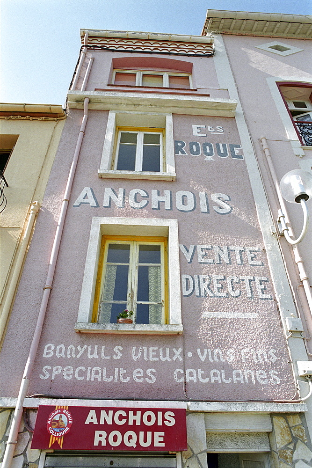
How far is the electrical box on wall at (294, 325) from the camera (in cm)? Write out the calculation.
Edges: (285, 324), (302, 324)
Physical span ~ 24.6 cm
Span in the image = 302 - 285 = 17 px
Focal length ~ 350 px
Distance from the camera = focal length * physical span / span in the image = 350 * 24.6 / 17 = 506.5 cm
